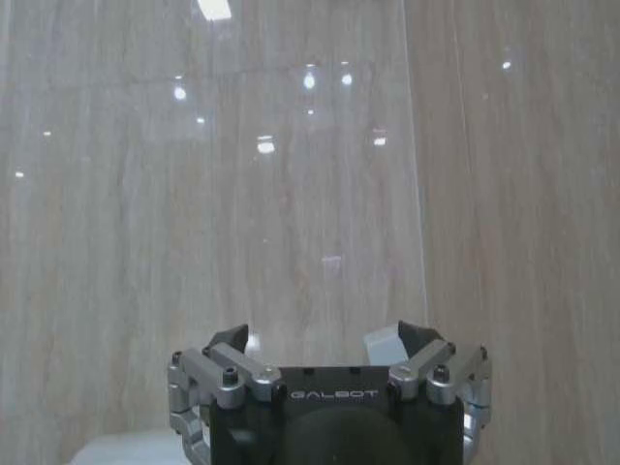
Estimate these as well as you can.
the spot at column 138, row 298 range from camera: 53.6 cm.
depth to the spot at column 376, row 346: 48.9 cm.
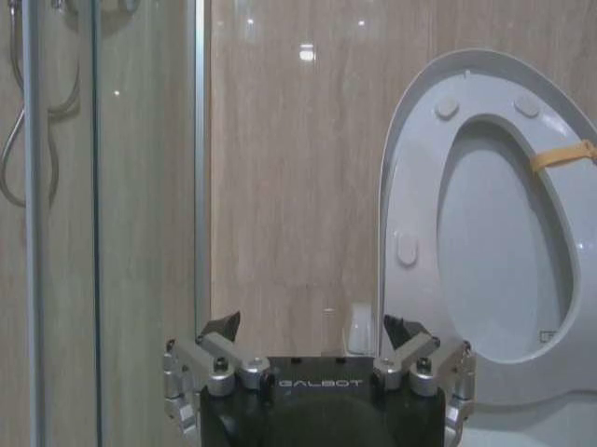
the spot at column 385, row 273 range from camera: 43.9 cm.
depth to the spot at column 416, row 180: 48.4 cm.
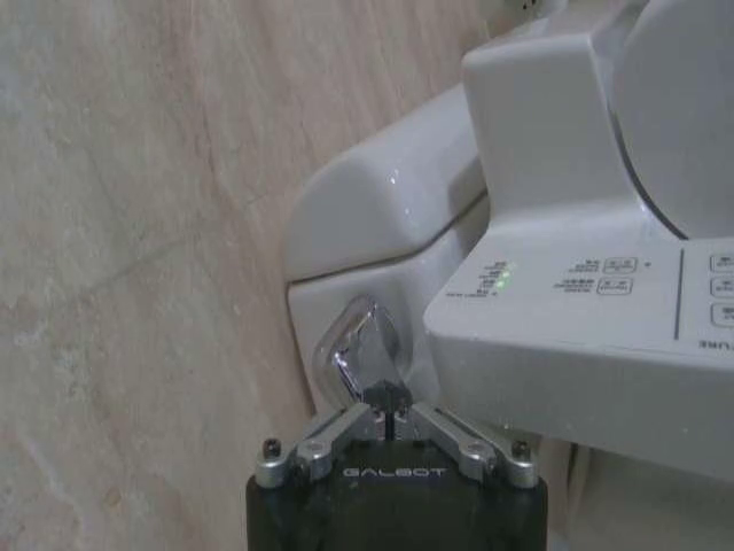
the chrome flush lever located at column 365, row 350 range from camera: 24.2 cm.
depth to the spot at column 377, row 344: 24.8 cm.
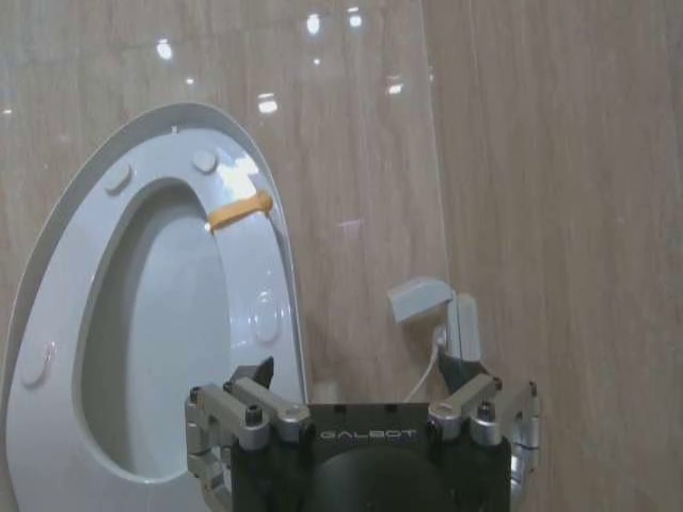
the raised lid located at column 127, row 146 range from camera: 51.5 cm.
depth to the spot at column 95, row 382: 45.1 cm.
